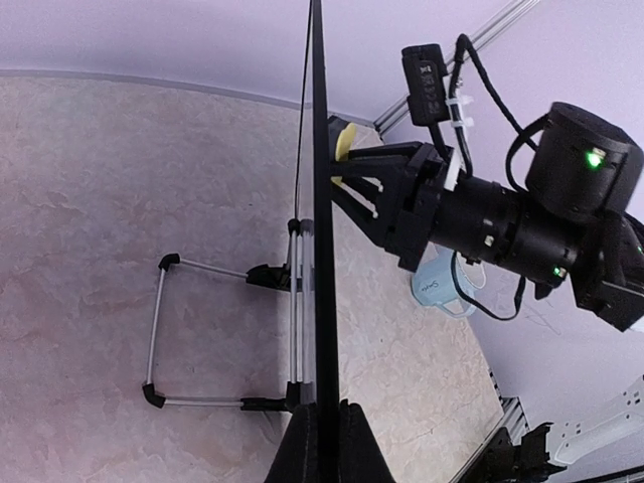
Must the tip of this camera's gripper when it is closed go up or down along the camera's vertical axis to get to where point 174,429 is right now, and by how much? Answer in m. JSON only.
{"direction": "down", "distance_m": 0.123}

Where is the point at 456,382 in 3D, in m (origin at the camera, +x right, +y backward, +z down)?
(0.233, -0.560, 0.246)

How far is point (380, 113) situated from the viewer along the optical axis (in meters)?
0.842

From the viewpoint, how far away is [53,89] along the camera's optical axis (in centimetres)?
34.3

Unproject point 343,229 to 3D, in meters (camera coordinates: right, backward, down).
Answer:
(0.033, -0.565, -0.019)

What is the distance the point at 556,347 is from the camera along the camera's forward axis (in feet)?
1.992

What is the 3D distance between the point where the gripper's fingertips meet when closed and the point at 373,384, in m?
0.389

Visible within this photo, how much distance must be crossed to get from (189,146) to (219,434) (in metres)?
0.359

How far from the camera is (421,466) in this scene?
427mm

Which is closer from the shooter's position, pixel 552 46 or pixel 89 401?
pixel 89 401

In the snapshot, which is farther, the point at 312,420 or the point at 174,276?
the point at 174,276

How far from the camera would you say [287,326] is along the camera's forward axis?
41.3 centimetres

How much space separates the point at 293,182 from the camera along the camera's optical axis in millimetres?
543

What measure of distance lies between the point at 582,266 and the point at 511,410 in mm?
600

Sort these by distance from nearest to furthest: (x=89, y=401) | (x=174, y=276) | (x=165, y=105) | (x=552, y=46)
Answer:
1. (x=89, y=401)
2. (x=174, y=276)
3. (x=165, y=105)
4. (x=552, y=46)

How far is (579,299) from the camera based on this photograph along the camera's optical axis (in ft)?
0.664

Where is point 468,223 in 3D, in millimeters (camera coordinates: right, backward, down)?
(96, -221, -12)

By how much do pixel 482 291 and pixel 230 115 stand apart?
0.625 metres

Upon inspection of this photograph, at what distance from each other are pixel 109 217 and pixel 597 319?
81.6 cm

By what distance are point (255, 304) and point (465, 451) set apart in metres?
0.432

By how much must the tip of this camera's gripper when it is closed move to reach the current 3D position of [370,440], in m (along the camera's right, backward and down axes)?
(0.010, 0.022, -0.005)

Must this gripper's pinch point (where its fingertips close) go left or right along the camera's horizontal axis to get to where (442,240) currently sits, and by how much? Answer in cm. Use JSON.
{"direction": "right", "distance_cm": 8.2}

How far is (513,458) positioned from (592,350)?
279mm

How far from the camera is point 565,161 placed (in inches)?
6.98

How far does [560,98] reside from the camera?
0.562m

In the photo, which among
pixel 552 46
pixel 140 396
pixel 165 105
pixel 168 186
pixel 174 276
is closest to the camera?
pixel 140 396

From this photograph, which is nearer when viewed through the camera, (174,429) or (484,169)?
(174,429)
